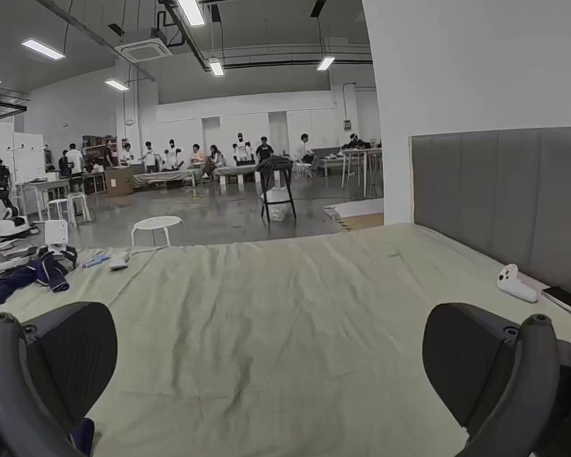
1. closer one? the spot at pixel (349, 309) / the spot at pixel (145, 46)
That's the spot at pixel (349, 309).
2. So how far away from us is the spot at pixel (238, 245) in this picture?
Its depth is about 1.05 metres.
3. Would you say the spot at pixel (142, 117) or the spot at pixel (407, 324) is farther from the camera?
The farther one is the spot at pixel (142, 117).
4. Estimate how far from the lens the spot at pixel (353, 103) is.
Somewhere near 6.93 metres.
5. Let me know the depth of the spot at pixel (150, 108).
6.55 metres, roughly.
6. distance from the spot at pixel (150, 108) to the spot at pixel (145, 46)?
The distance is about 2.65 metres.
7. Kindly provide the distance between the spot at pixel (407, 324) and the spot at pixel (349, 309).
The distance is about 0.13 metres.
